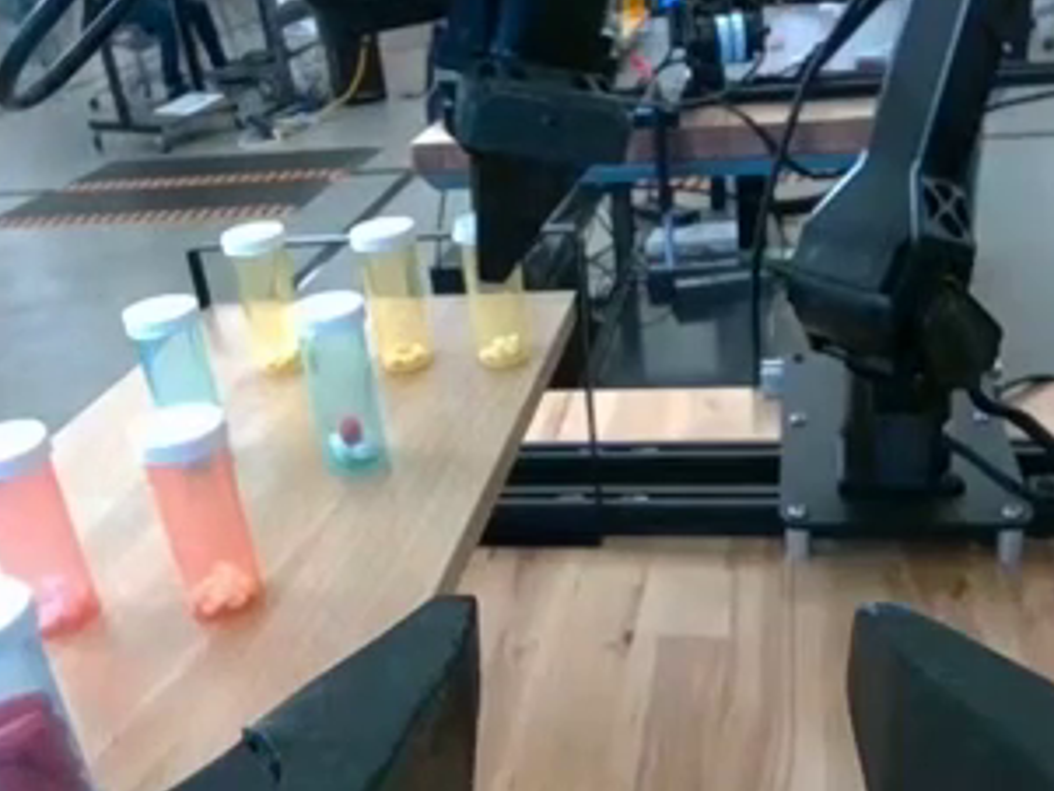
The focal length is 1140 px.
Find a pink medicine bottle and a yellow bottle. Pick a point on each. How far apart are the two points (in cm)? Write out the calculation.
Pink medicine bottle: pixel (1, 460), depth ≈ 31.1 cm
Yellow bottle: pixel (383, 239), depth ≈ 47.8 cm
Offset in the image plane ≈ 12.0 cm
Depth offset = 47.8 - 31.1 = 16.7 cm
Total distance = √(offset in the image plane² + depth offset²) = √(12.0² + 16.7²) = 20.6 cm
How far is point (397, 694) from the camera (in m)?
0.081
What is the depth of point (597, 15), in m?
0.412
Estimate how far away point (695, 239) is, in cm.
275.2
